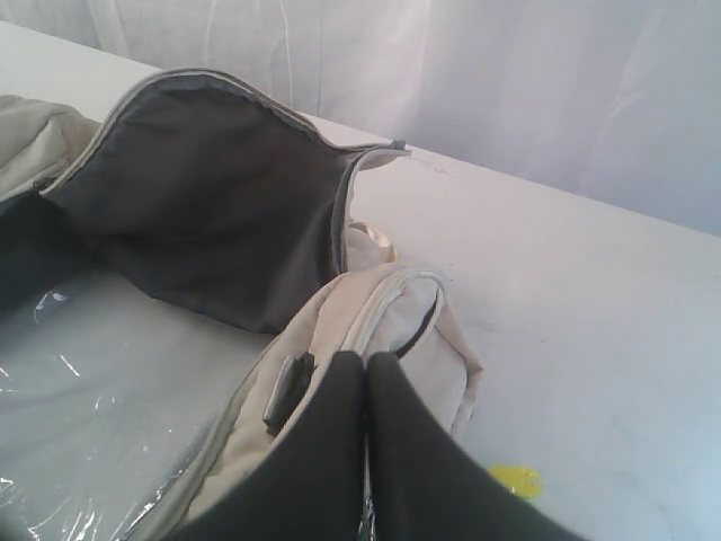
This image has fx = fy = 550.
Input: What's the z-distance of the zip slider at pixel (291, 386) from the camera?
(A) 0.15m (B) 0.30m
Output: B
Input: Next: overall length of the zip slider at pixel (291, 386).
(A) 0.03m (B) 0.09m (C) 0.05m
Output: C
